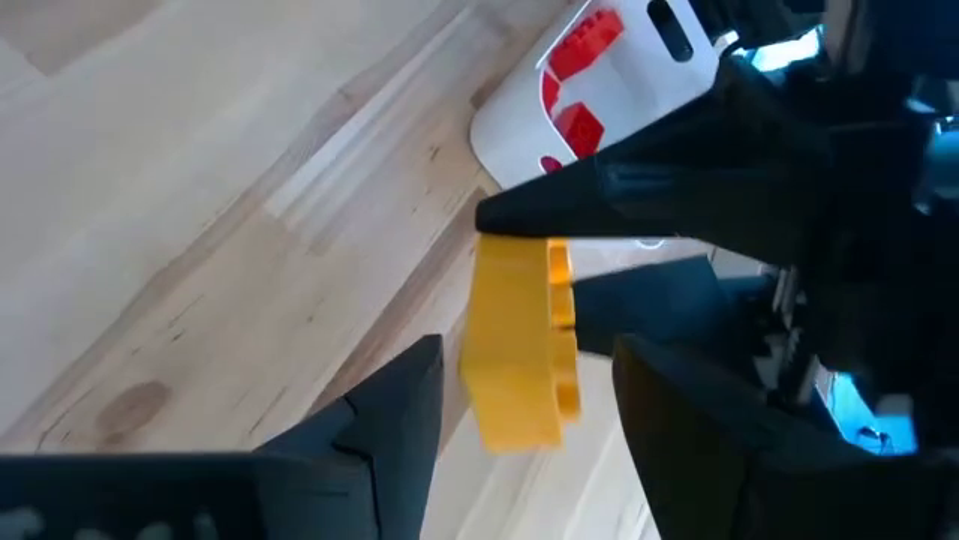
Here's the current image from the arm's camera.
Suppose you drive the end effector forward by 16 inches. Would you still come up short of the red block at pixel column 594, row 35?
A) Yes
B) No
B

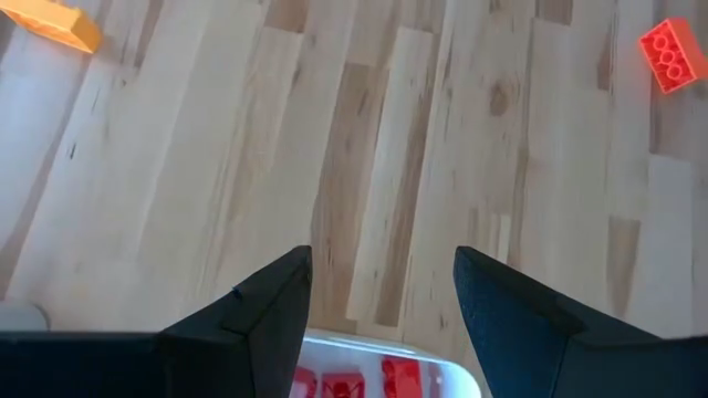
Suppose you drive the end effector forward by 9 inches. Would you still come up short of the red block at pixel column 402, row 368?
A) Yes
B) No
B

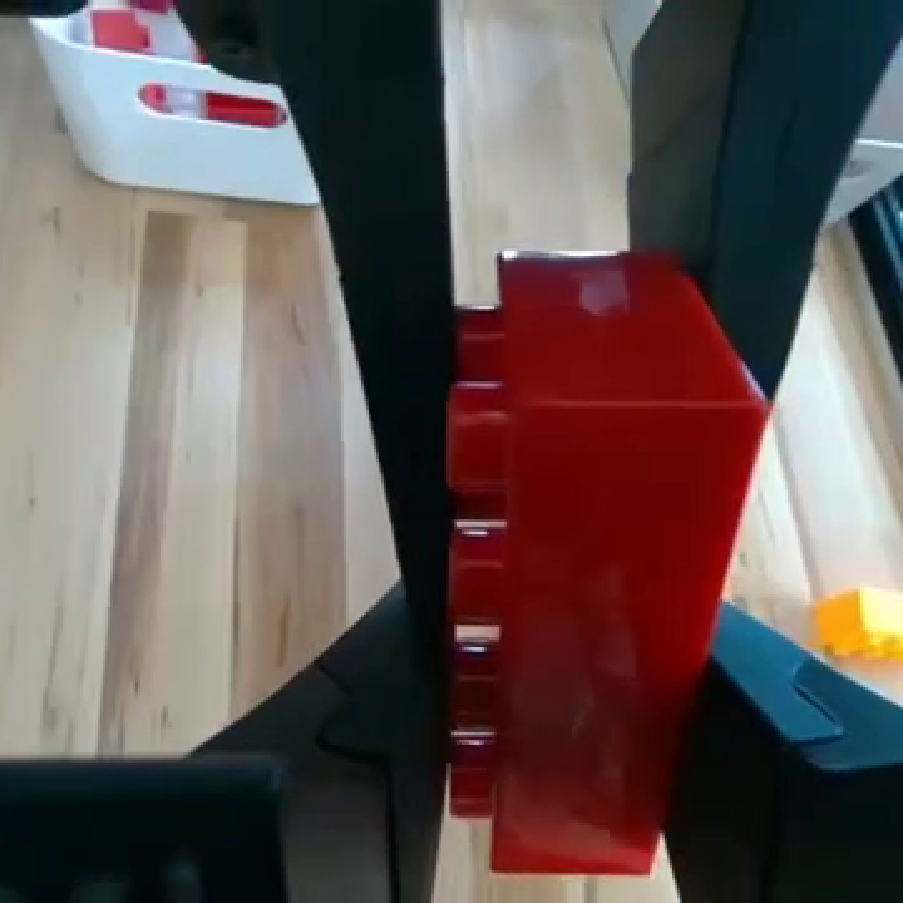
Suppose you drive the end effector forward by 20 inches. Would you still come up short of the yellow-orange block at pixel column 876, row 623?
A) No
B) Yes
A

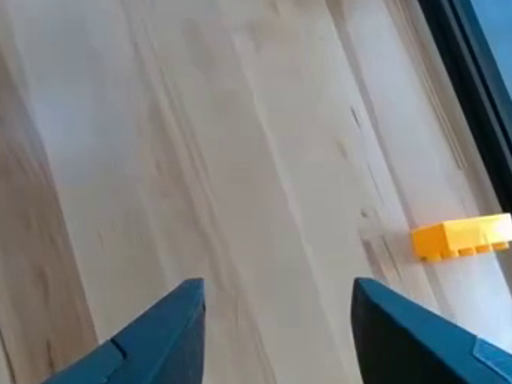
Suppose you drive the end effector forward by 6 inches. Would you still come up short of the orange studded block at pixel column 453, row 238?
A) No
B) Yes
B

